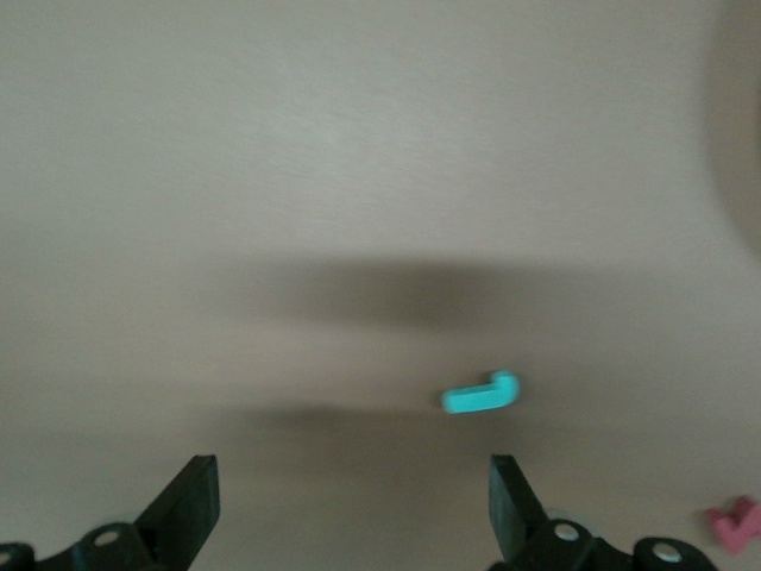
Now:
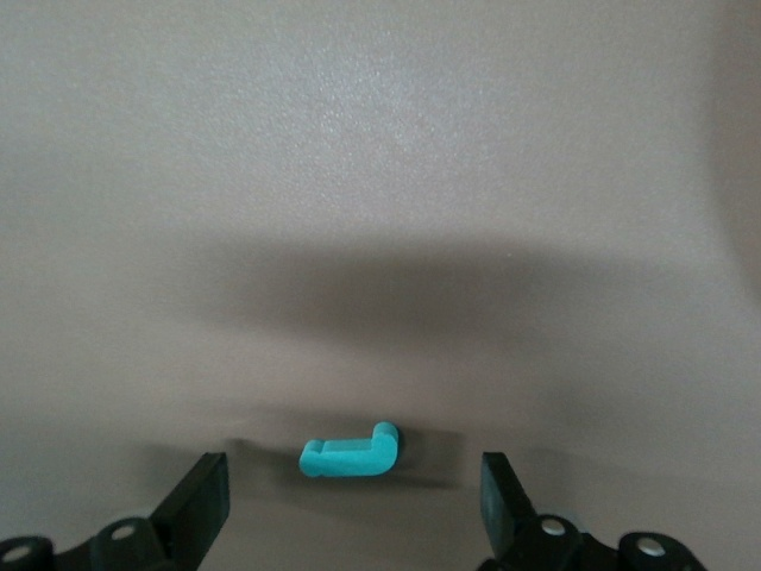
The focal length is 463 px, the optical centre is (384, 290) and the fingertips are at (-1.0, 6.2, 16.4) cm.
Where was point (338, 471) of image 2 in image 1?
[475, 407]
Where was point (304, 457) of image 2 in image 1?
[449, 400]
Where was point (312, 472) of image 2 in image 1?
[455, 410]
